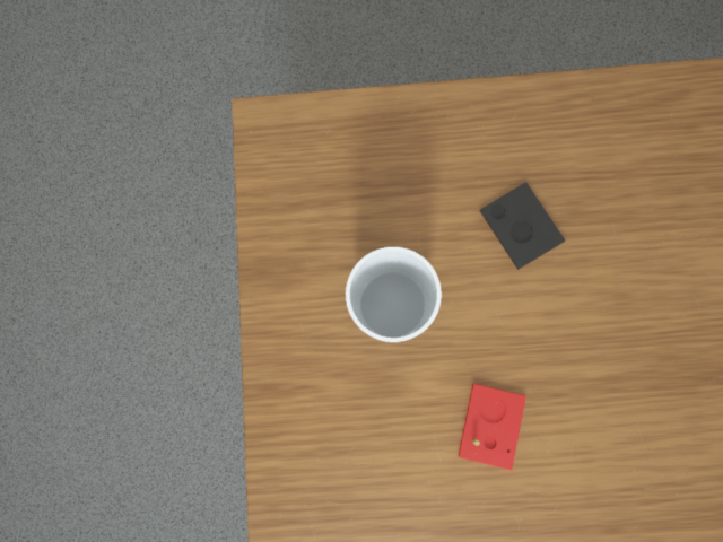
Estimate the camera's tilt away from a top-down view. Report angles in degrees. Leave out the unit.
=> 8
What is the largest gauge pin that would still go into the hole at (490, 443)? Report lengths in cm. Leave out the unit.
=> 1.7
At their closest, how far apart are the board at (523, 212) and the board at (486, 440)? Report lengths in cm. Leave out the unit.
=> 17.7
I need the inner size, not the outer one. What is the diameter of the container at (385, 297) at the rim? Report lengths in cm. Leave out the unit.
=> 10.3
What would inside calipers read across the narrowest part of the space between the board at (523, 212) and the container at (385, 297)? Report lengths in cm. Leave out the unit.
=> 13.4
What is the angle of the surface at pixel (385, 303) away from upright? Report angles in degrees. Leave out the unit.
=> 90
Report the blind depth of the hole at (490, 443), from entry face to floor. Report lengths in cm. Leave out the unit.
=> 0.6
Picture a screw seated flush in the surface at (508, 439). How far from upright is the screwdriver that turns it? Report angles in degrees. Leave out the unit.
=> 0
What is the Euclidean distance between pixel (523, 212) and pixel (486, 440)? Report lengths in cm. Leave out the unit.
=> 33.6
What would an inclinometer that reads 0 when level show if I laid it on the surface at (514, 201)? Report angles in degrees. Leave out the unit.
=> 0
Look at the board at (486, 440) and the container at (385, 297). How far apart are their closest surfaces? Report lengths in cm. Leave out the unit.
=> 11.0
